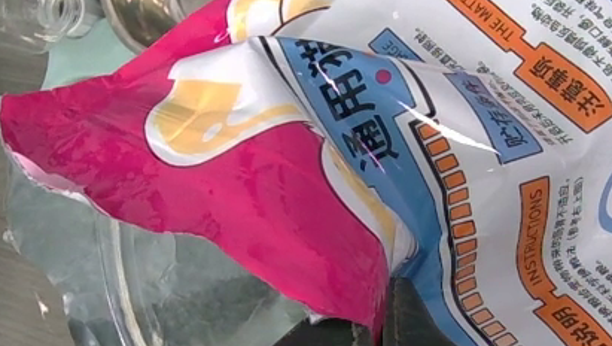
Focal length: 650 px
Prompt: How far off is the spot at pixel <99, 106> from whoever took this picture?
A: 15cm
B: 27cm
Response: A

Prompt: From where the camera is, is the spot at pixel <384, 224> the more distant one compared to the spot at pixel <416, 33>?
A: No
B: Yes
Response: A

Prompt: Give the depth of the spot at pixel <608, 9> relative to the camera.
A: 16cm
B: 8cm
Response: A

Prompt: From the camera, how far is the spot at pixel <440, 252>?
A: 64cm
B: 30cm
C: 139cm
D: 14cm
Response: D

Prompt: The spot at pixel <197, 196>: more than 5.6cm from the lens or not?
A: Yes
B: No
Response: A

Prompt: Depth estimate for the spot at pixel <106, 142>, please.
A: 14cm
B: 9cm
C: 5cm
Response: A

